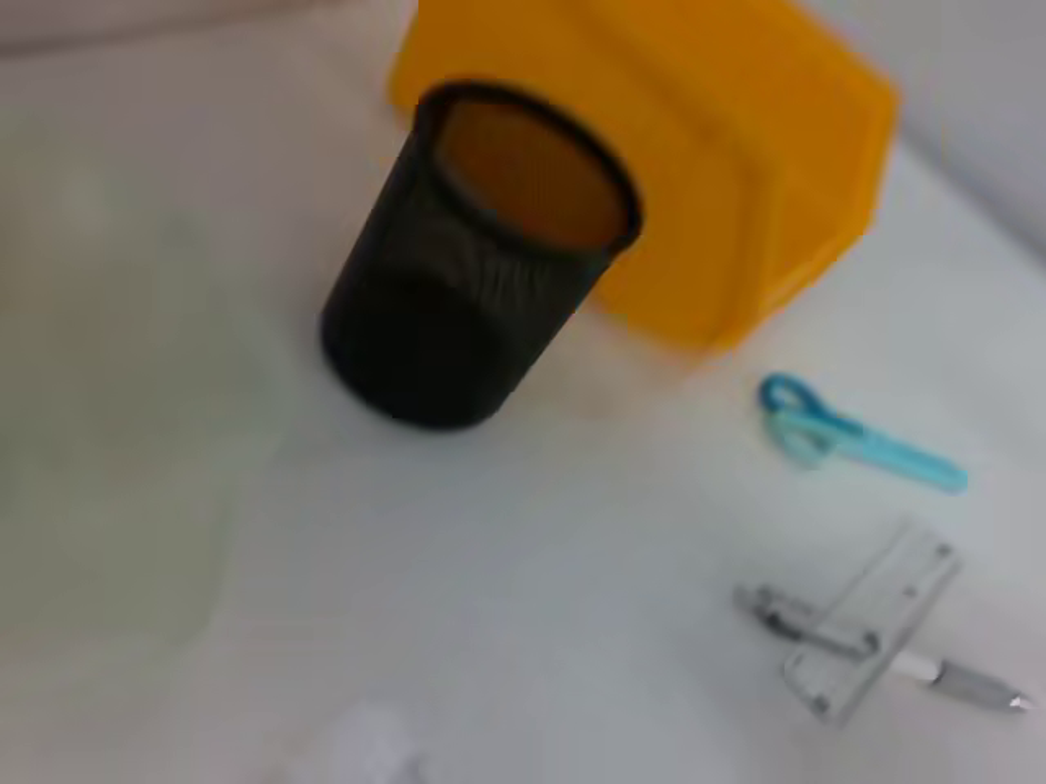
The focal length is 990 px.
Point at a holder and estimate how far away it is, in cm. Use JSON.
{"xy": [474, 260], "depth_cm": 31.4}
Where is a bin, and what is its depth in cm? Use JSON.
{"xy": [719, 147], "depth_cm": 38.4}
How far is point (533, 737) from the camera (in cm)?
31.5
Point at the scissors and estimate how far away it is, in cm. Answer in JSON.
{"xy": [858, 443], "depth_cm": 47.7}
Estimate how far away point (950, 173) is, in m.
0.77
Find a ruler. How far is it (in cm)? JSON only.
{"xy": [876, 611], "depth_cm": 41.4}
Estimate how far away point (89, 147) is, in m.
0.38
